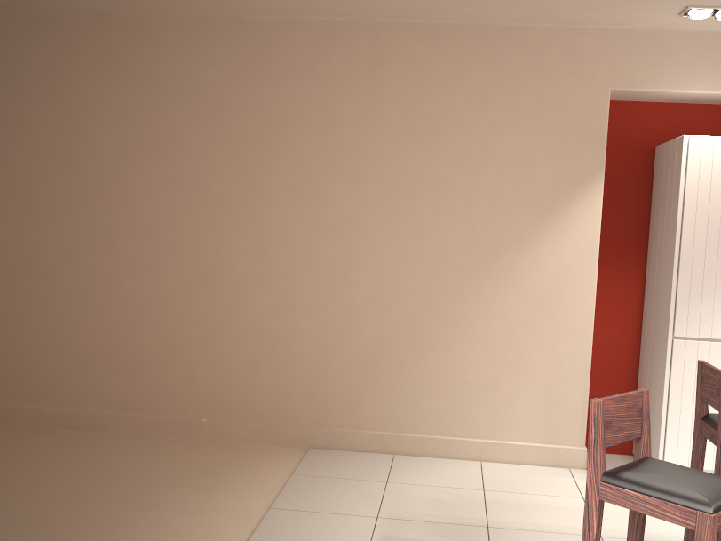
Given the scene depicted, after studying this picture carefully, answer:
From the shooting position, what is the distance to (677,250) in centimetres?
497

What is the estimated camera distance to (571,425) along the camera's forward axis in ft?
17.7

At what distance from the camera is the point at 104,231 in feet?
18.8

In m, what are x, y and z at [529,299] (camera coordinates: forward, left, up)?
(5.39, -1.16, -0.20)

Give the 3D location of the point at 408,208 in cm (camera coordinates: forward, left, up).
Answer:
(546, -34, 43)

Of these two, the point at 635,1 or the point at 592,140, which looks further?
the point at 592,140

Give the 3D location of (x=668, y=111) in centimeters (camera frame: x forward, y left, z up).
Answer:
(562, -221, 114)

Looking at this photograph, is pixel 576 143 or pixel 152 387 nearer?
pixel 576 143

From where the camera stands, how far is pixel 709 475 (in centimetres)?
277

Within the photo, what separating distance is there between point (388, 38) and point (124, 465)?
3.33 metres

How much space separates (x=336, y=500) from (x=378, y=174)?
2.21m

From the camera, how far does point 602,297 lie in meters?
5.75

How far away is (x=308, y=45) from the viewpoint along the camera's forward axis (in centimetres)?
548

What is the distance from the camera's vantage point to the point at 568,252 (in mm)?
5340

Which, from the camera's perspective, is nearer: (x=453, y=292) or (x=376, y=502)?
(x=376, y=502)

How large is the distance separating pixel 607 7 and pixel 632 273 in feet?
6.32

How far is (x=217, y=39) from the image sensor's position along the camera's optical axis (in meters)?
5.55

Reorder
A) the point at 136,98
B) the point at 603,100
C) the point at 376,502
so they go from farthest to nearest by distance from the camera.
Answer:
the point at 136,98
the point at 603,100
the point at 376,502

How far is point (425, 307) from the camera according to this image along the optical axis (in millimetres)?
5479

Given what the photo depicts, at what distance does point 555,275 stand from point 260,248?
81.3 inches

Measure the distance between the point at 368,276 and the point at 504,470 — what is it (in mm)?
1610

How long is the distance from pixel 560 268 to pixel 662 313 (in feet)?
2.37

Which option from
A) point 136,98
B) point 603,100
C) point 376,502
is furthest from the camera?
point 136,98
